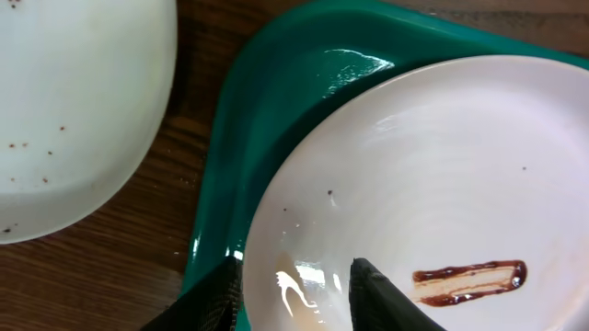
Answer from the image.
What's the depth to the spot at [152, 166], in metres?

The depth is 0.139 metres.

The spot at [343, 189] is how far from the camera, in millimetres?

The spot at [343, 189] sits about 137 millimetres away.

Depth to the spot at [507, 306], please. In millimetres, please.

I'd say 154 millimetres.

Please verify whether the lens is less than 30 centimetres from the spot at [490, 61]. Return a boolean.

True

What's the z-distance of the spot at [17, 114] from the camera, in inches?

Roughly 5.1 inches from the viewpoint.

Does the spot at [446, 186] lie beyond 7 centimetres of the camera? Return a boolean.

True

